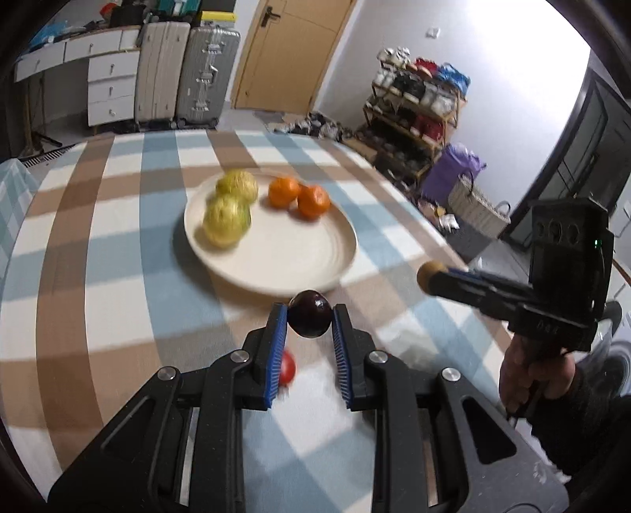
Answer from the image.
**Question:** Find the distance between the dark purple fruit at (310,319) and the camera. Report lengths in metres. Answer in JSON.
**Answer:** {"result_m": 0.116}

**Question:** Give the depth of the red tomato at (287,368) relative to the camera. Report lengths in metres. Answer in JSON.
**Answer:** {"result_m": 0.161}

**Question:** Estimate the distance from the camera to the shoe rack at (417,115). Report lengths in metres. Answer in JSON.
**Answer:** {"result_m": 1.385}

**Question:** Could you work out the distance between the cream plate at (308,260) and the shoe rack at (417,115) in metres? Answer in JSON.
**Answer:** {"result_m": 1.633}

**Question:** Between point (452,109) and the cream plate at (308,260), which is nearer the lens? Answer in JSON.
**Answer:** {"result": "cream plate at (308,260)"}

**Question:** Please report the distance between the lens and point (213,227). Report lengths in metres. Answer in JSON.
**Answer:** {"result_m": 0.216}

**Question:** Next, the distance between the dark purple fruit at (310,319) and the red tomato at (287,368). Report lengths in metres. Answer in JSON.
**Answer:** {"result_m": 0.071}

